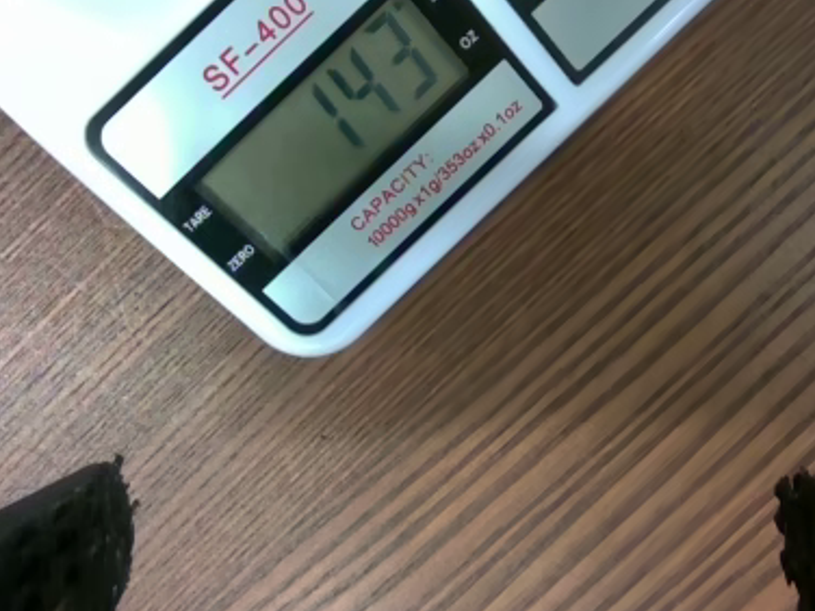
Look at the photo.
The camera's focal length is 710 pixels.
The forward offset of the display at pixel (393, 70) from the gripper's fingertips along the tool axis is 0.061 meters.
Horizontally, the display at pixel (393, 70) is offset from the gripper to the left.
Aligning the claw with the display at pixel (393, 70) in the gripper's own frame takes 0.015 meters left and 0.046 meters up.
